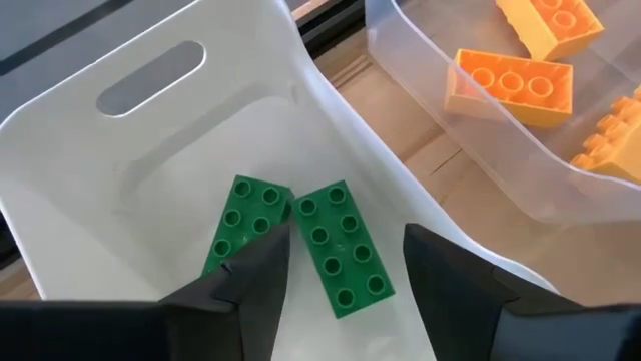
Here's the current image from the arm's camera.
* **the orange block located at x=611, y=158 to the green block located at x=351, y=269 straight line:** 6in
